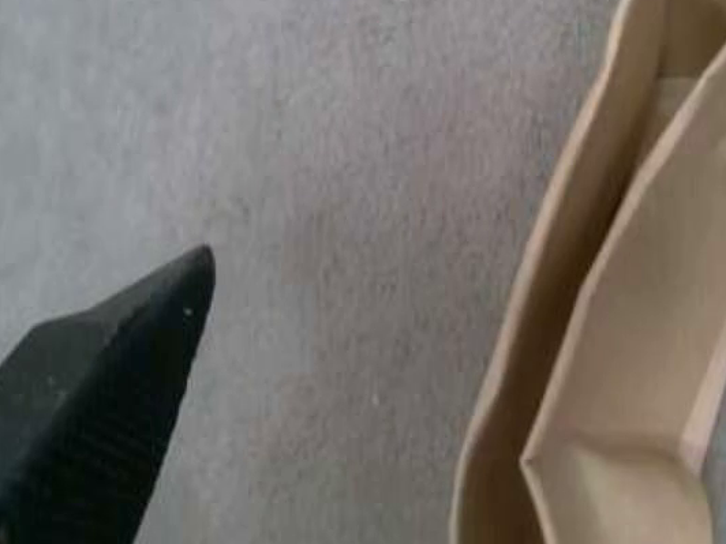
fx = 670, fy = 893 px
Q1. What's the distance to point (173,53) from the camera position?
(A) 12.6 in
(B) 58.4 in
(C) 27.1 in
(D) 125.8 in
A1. A

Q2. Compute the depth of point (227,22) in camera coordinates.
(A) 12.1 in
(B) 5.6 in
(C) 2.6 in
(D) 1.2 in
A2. A

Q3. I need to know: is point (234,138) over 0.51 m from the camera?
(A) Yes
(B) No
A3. B

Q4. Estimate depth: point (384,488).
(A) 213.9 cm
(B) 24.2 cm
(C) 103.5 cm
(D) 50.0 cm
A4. B

